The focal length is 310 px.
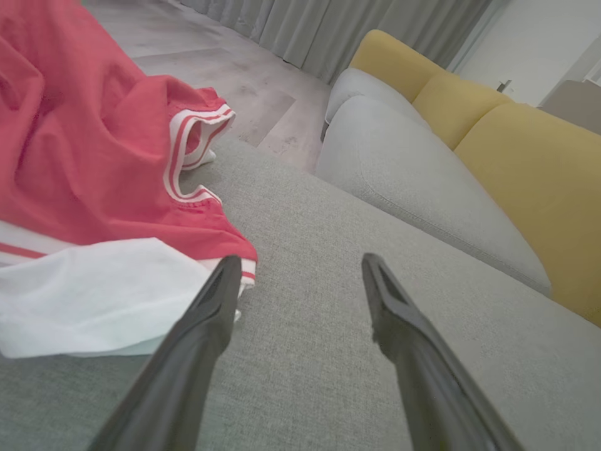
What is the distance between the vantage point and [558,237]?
0.794 meters

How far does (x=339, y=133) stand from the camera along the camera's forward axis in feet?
3.505

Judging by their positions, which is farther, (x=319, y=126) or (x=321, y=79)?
(x=321, y=79)

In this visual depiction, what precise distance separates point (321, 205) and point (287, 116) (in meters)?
1.632

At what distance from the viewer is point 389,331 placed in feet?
0.260

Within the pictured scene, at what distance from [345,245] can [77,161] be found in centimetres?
22.1

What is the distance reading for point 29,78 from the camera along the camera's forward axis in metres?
0.167

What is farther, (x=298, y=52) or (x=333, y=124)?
(x=298, y=52)

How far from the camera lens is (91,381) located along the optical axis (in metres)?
0.131

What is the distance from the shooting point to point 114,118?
174 mm

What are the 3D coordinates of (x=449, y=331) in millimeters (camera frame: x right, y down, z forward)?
(132, 94, 264)

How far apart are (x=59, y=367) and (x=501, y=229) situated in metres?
0.835

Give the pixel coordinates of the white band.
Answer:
(87, 300)

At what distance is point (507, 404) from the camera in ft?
0.744

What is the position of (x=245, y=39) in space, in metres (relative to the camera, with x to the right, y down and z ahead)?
(-0.567, -1.902, 3.174)

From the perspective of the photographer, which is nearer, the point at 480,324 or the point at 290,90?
the point at 480,324

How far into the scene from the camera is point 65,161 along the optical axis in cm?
15.2

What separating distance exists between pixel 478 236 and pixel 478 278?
0.998 ft
